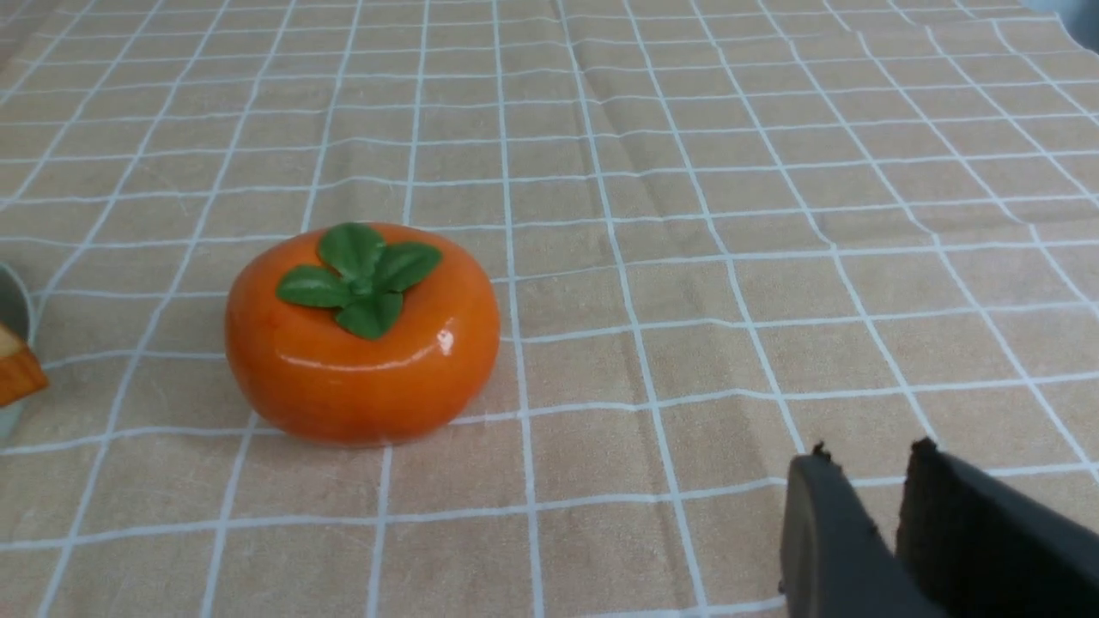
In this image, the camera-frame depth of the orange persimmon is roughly 239 millimetres.
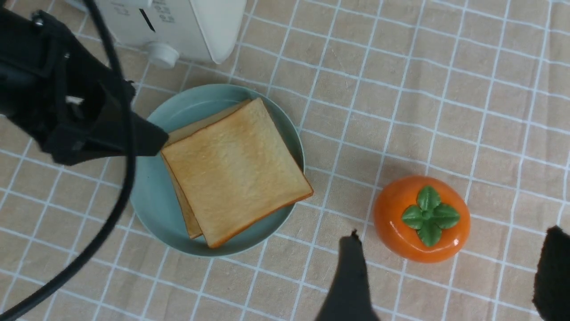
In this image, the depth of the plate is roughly 447 millimetres.
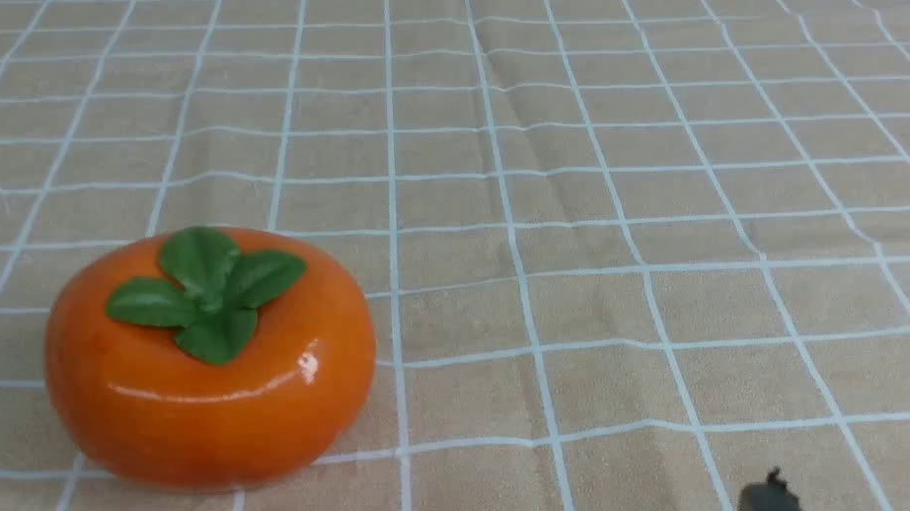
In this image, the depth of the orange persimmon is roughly 225 millimetres.
